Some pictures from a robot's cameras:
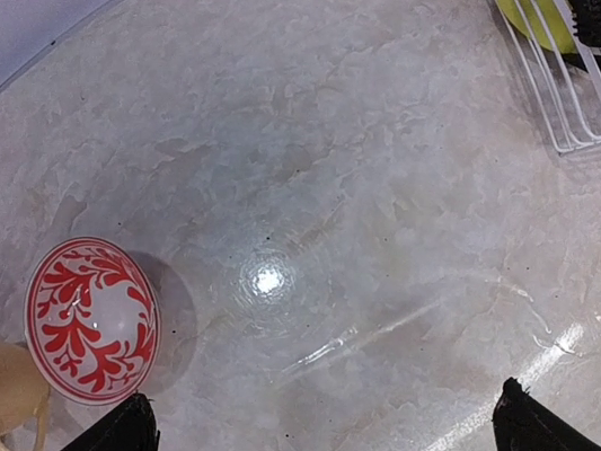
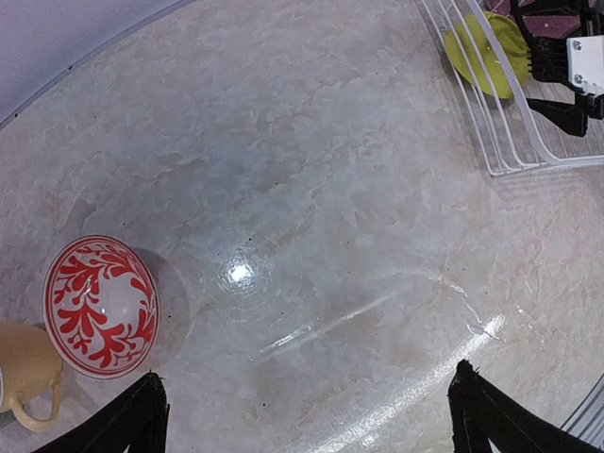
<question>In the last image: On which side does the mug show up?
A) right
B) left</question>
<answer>B</answer>
